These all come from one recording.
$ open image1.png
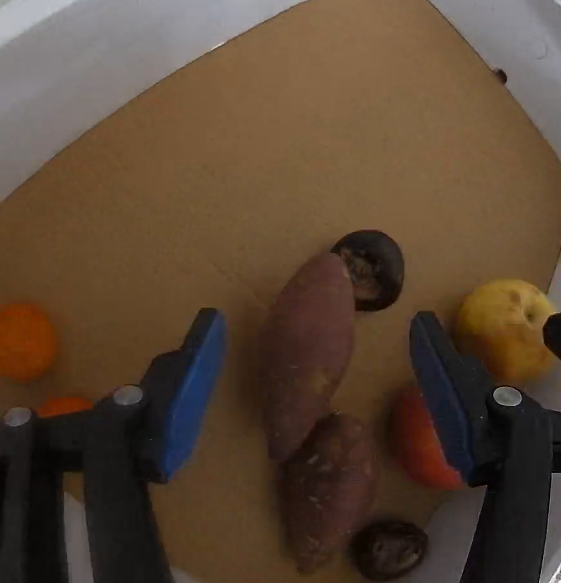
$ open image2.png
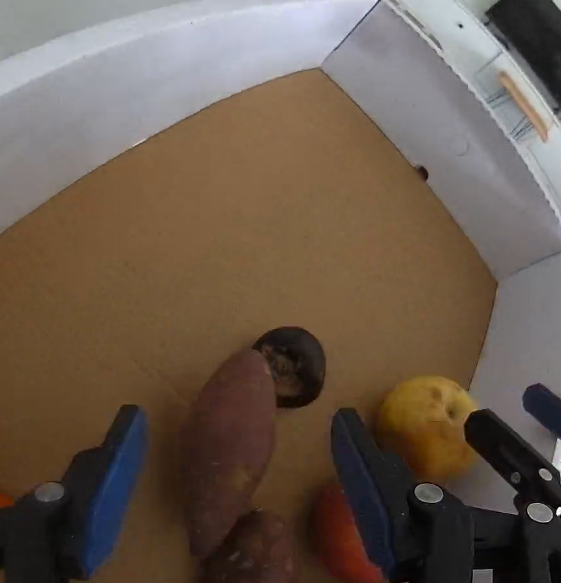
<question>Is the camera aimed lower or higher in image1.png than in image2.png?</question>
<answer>lower</answer>
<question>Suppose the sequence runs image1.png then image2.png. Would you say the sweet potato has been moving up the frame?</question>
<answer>no</answer>
